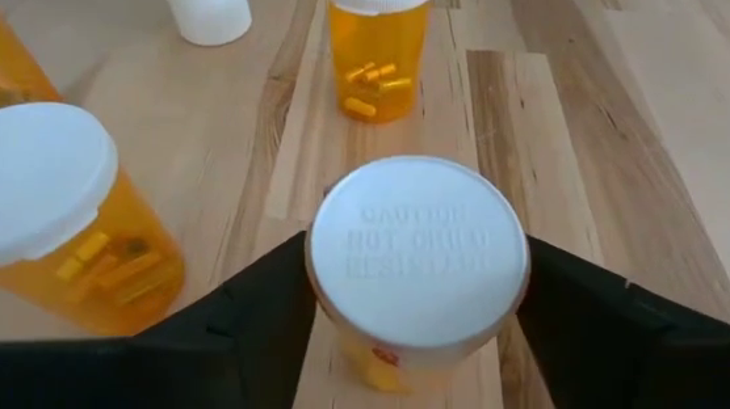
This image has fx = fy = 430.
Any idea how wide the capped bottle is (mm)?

46 millimeters

